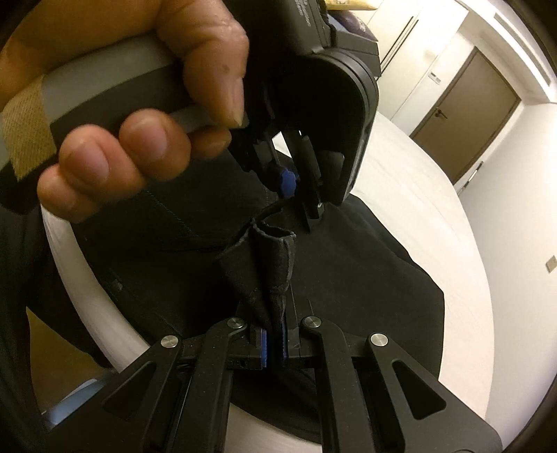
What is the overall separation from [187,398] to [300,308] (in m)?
0.062

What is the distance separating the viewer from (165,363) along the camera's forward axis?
0.171ft

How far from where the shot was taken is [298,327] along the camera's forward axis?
0.254 feet

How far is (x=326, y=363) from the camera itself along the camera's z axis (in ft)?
0.181

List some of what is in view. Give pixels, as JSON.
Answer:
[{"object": "brown door", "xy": [470, 105]}]

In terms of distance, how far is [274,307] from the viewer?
0.078m

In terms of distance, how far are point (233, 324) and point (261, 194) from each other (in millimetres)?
148

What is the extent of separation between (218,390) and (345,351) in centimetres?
4.2

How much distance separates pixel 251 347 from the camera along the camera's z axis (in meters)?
0.068

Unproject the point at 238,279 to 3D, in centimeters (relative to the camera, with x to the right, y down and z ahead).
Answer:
(-1.4, 2.0, 7.7)

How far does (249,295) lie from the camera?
7.8 cm

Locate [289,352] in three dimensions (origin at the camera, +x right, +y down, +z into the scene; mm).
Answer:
(5, 45, 67)

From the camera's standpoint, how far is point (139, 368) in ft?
0.159

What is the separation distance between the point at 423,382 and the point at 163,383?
0.082m

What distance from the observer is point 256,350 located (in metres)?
0.067
